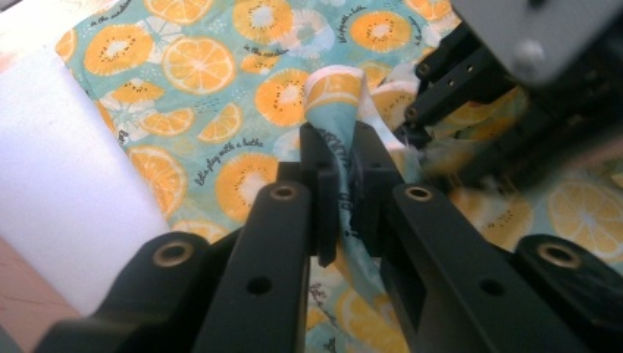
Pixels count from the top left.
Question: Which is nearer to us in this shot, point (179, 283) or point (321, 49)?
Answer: point (179, 283)

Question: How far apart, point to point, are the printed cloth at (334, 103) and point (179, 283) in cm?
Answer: 7.5

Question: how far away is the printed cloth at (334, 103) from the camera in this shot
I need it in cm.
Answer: 10.9

